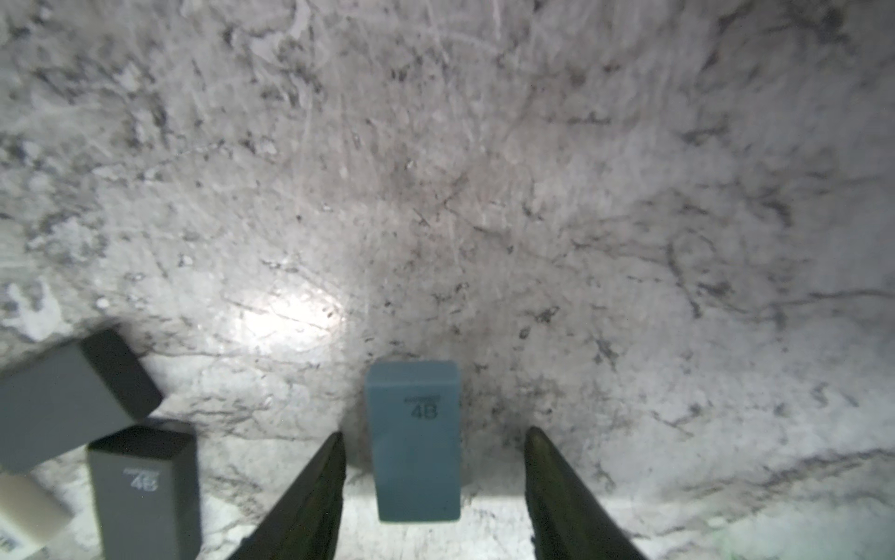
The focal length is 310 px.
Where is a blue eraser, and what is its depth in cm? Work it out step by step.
Pixel: (414, 441)
Edge pixels: (412, 361), (412, 522)
Size in pixels = 522 - 361 = 161 px
Physical size ≈ 4.5 cm
Depth = focal length * physical size / size in pixels = 310 * 4.5 / 161 = 8.7 cm
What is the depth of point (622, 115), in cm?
7.3
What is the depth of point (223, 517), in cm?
10.5
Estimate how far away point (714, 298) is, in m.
0.084
